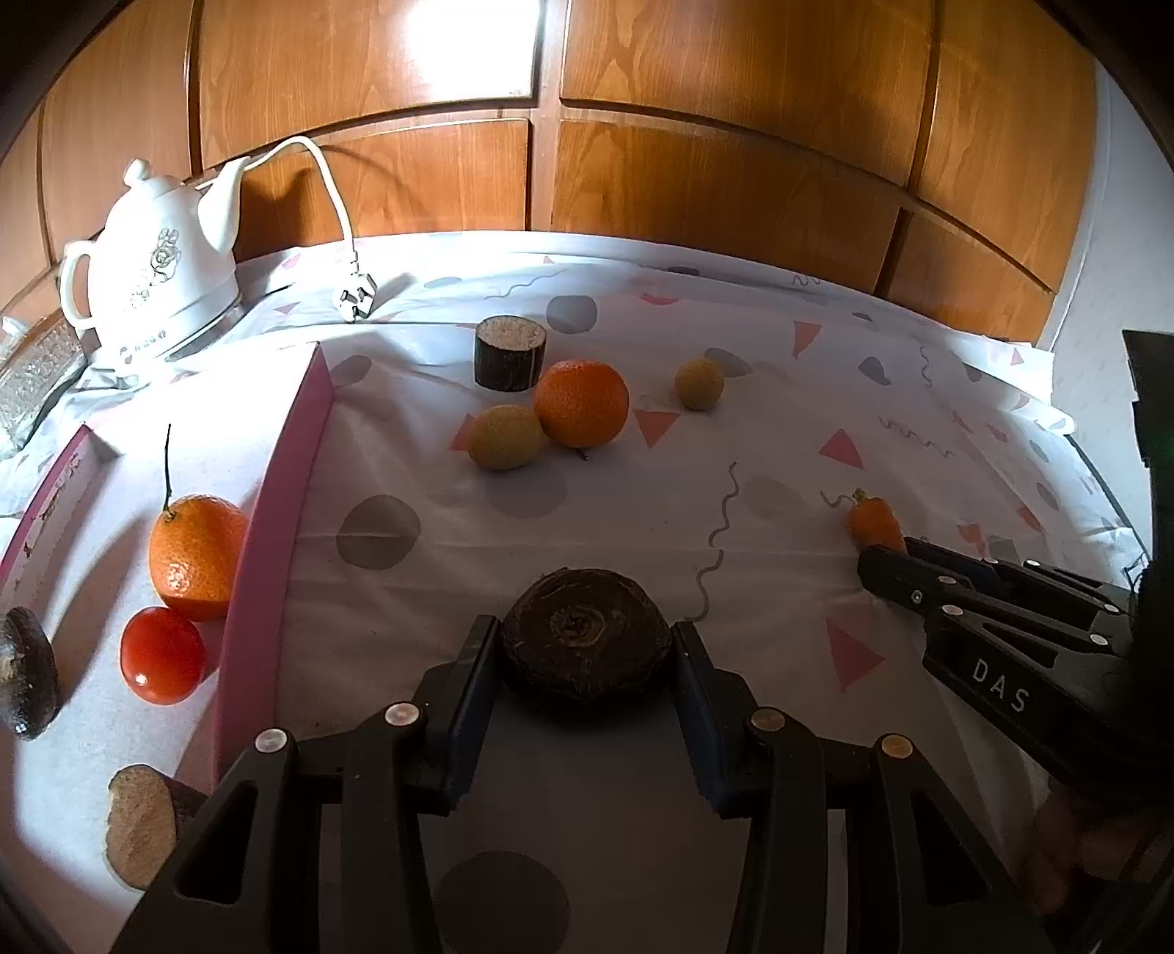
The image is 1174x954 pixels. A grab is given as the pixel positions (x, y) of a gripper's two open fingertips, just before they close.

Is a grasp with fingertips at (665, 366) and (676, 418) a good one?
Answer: No

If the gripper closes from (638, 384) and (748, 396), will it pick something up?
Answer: Yes

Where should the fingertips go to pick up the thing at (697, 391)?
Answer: [[641, 388], [748, 398]]

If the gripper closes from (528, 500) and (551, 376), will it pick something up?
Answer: No

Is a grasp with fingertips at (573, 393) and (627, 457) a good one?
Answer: Yes

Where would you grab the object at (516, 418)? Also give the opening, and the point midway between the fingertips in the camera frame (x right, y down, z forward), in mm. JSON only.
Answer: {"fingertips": [[486, 401], [658, 473]], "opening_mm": 81, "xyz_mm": [-7, -31, 180]}

